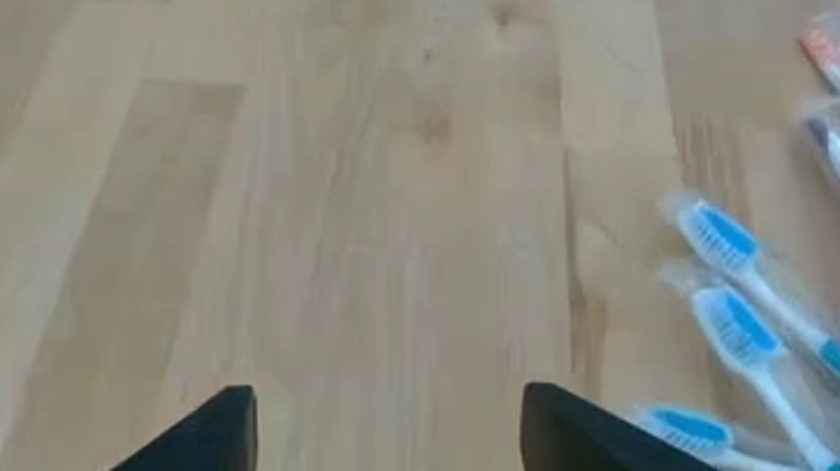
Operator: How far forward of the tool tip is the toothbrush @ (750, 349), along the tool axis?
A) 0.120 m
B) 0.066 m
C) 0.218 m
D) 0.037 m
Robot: A
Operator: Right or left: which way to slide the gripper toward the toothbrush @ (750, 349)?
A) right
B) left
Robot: A
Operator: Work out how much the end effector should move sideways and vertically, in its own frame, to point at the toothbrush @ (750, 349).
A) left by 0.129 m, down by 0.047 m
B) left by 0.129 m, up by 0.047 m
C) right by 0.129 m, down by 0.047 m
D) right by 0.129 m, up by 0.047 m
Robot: C
